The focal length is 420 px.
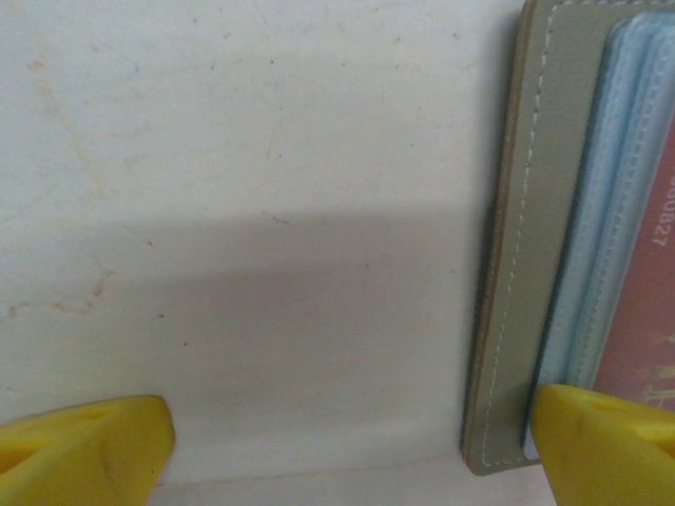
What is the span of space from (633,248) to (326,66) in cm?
6.7

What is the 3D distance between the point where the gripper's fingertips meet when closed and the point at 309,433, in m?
0.011

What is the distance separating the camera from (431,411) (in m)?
0.097

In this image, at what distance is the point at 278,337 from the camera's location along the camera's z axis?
0.086 m

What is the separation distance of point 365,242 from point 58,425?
0.212 feet

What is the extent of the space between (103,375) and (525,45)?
0.100 m

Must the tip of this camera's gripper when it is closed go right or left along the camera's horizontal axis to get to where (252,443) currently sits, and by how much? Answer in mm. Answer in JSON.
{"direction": "left", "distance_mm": 21}

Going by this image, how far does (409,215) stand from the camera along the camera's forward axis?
79 mm

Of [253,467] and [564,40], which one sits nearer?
[564,40]

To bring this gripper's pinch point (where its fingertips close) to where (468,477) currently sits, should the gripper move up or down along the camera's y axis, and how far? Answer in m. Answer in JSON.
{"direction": "down", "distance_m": 0.024}

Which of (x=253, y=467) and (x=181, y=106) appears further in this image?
(x=253, y=467)

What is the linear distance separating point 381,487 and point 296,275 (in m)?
0.063

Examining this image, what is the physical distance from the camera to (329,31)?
0.067 metres

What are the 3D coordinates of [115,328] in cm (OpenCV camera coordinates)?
(-4.4, 1.5, 8.1)

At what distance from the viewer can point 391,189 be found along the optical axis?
0.253 feet

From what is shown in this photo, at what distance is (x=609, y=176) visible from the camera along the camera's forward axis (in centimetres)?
7.4

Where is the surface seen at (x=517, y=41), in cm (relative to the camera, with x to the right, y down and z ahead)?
(3.0, -3.5, 6.9)

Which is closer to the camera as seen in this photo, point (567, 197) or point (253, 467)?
point (567, 197)

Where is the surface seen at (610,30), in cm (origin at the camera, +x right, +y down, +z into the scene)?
(4.4, -3.6, 6.7)

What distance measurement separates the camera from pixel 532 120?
2.79 inches

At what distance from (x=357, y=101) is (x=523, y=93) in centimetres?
2.8

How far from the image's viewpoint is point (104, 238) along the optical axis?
7.5 cm

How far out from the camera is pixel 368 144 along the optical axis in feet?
0.242

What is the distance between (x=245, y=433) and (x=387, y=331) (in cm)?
4.0

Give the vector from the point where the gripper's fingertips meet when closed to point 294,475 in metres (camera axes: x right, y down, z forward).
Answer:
(-0.012, 0.020, 0.007)
